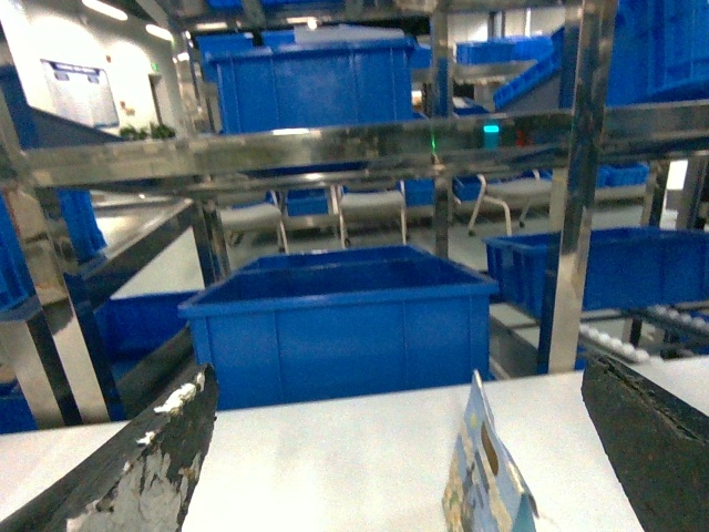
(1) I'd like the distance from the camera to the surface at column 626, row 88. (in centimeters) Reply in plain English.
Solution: The surface at column 626, row 88 lies at roughly 57.9 centimeters from the camera.
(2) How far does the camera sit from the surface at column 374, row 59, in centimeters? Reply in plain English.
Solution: The surface at column 374, row 59 is at a depth of 75.5 centimeters.
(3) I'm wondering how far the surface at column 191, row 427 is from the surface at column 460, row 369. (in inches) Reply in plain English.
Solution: The actual distance between the surface at column 460, row 369 and the surface at column 191, row 427 is close to 25.2 inches.
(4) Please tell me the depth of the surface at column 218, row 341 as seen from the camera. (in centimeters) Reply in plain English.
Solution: The distance between the lens and the surface at column 218, row 341 is 65.4 centimeters.
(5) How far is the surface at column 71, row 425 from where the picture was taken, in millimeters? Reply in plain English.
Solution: The distance from the camera to the surface at column 71, row 425 is 616 millimeters.
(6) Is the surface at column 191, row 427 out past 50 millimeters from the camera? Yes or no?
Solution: Yes
